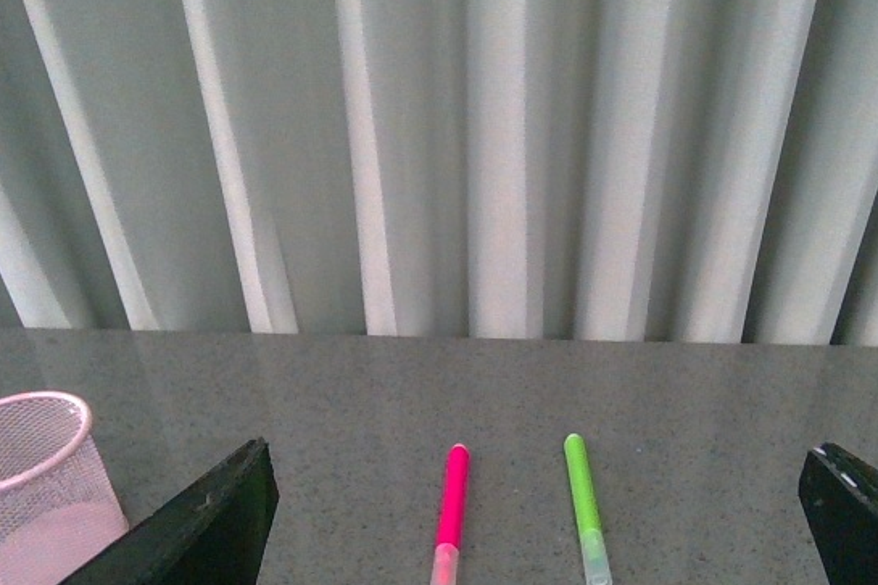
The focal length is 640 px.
Question: Is the pink pen @ column 448, row 521 to the gripper's left or to its right?
Answer: left

Question: Determine the displacement, expressed in the gripper frame, that brings the fingertips to the pink cup @ column 31, row 495. Round it.
Answer: left 10in, down 7in, forward 7in

